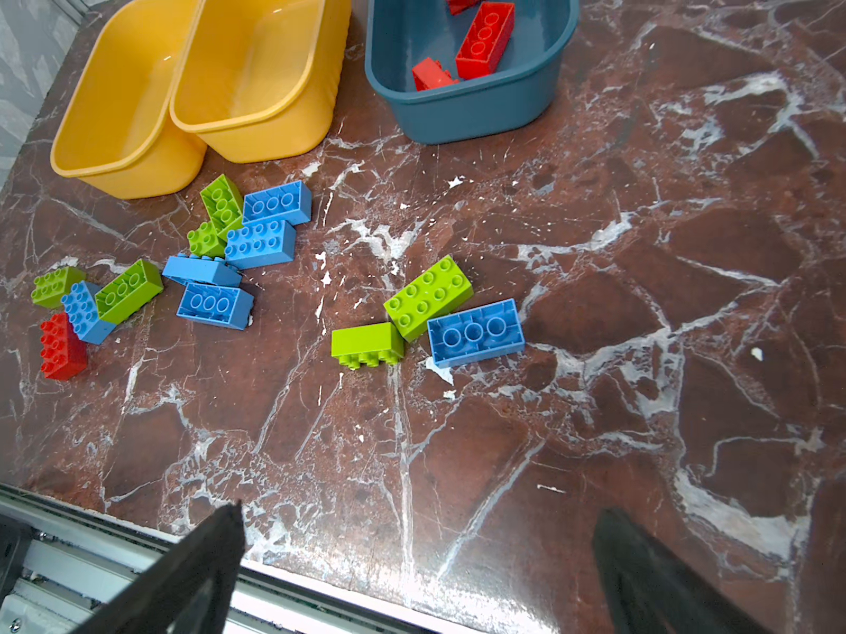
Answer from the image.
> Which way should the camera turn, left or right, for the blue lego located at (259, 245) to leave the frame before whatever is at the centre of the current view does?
right
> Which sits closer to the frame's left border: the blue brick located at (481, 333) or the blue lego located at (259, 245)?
the blue lego
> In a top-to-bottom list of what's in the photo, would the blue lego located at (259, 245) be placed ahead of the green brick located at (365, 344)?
yes
